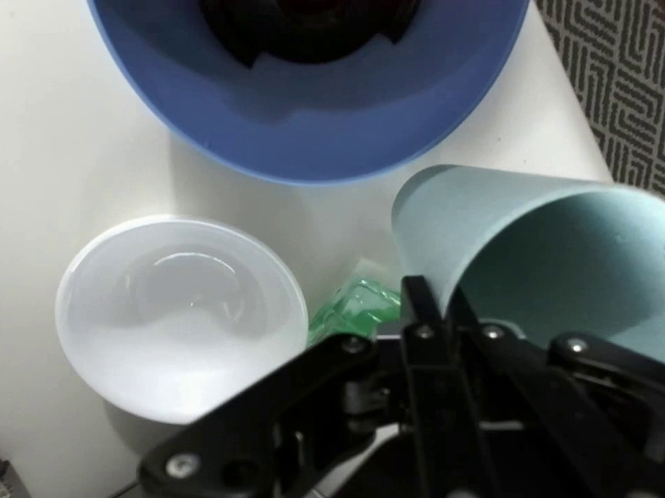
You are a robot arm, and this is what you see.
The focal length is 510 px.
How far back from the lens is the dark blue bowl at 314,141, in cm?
Around 25.1 centimeters.
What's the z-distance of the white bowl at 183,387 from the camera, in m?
About 0.318 meters from the camera.
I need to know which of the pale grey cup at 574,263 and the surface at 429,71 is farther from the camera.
The surface at 429,71 sits farther back.
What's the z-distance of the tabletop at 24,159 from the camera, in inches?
It's 10.8 inches away.
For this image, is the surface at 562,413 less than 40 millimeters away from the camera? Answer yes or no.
no
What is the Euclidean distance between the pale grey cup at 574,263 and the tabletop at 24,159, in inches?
That's roughly 10.9 inches.
